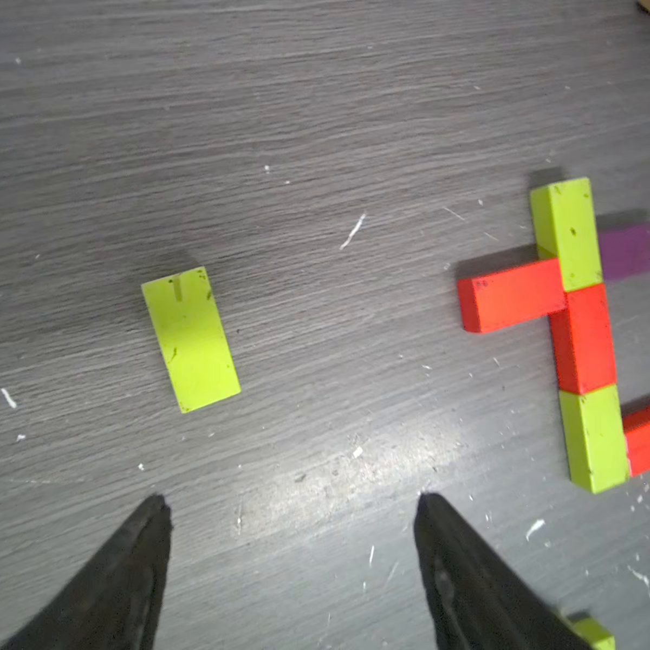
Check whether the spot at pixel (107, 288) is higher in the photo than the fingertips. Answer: Yes.
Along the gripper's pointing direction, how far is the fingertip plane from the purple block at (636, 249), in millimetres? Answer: 153 millimetres in the pointing direction.
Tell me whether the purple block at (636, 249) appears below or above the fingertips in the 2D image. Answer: In the 2D image, the purple block at (636, 249) is above the fingertips.
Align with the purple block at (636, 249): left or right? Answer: The purple block at (636, 249)? right.
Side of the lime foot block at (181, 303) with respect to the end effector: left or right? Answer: Left for the lime foot block at (181, 303).
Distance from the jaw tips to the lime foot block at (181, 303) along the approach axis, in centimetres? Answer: 9.1 centimetres from the fingertips.
